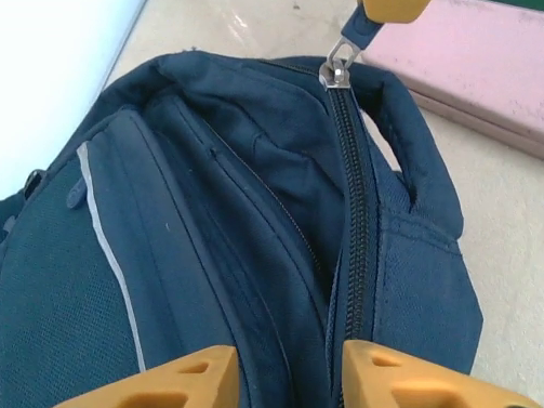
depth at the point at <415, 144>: 14.1 centimetres
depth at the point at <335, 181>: 14.8 centimetres
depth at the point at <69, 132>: 54.9 centimetres
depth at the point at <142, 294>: 15.3 centimetres
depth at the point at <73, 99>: 55.5 centimetres
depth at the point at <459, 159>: 24.8 centimetres
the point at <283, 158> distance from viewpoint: 16.2 centimetres
